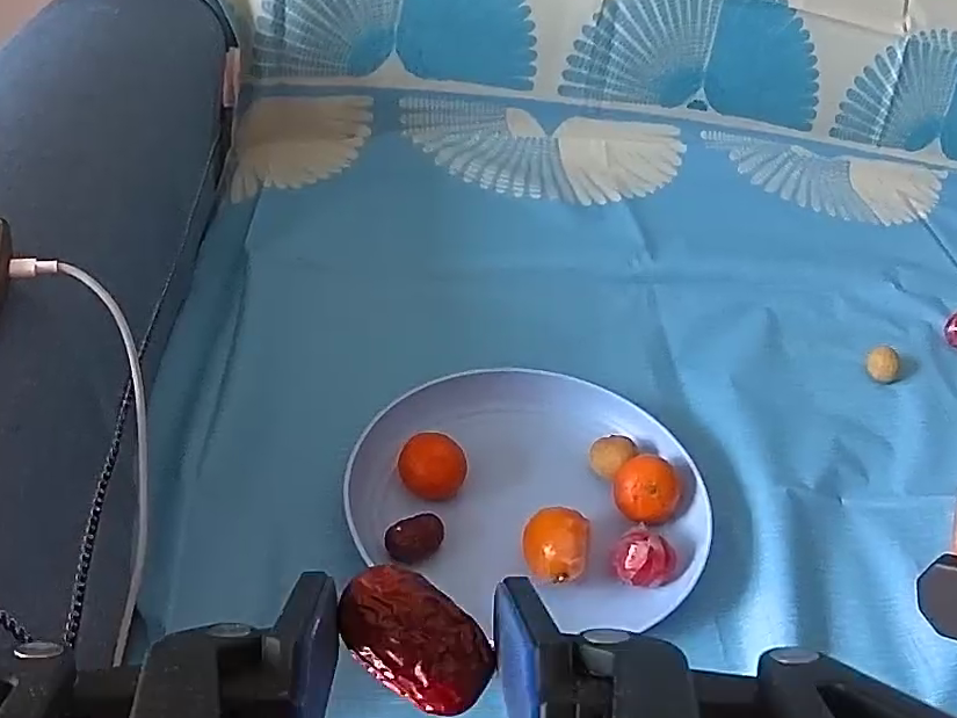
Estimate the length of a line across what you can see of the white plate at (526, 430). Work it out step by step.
Actual size: about 19.9 cm
Opposite edges: (343, 497), (709, 502)
Size in pixels = sqrt((709 - 343)^2 + (502 - 497)^2) = 366 px
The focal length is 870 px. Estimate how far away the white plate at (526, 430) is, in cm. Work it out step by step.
Distance from the camera = focal length * actual size / size in pixels = 870 * 19.9 / 366 = 47.3 cm
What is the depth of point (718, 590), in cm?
42.9
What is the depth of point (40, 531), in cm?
33.5
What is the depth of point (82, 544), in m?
0.375
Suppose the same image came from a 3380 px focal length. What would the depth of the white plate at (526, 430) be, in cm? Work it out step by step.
Distance from the camera = focal length * actual size / size in pixels = 3380 * 19.9 / 366 = 183.8 cm
